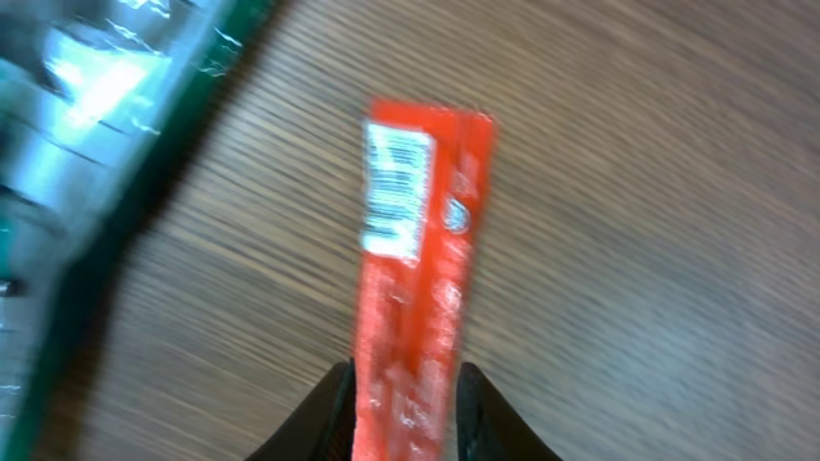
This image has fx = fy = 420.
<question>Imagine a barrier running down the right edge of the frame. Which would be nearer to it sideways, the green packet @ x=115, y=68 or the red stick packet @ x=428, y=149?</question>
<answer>The red stick packet</answer>
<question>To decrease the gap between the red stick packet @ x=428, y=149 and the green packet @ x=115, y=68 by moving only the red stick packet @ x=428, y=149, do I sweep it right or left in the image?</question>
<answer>Left</answer>
